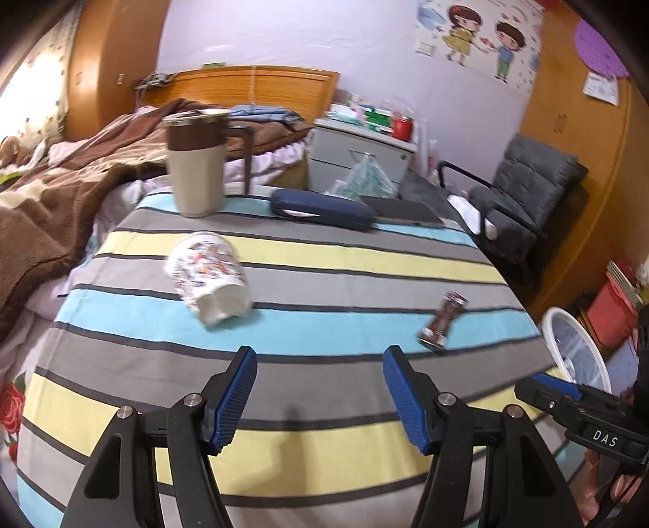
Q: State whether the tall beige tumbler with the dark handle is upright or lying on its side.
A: Upright
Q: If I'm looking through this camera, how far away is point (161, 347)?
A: 15.4 cm.
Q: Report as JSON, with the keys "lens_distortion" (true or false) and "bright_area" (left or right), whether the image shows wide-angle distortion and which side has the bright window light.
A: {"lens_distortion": true, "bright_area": "left"}
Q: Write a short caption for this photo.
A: Robot grippers at a bedroom table
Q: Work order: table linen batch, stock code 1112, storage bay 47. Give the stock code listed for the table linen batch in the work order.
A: The stock code for the table linen batch is 1112.
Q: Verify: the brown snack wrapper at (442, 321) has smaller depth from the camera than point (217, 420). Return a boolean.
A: False
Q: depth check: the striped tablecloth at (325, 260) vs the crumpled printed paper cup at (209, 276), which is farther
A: The striped tablecloth.
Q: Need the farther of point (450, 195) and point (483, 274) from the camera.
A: Point (450, 195).
